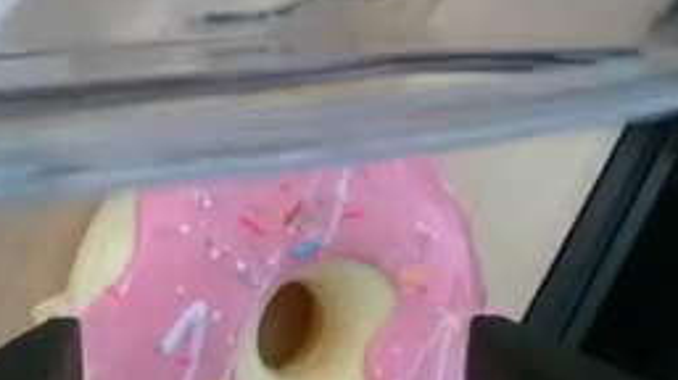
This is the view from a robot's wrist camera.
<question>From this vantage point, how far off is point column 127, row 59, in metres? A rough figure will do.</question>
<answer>0.16</answer>
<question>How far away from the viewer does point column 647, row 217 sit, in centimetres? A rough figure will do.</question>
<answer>24</answer>
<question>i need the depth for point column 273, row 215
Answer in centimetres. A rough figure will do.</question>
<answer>15</answer>
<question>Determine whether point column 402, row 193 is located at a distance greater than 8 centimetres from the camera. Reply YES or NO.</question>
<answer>YES</answer>
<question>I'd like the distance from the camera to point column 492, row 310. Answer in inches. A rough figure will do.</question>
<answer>9</answer>
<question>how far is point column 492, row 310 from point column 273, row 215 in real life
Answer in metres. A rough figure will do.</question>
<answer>0.09</answer>
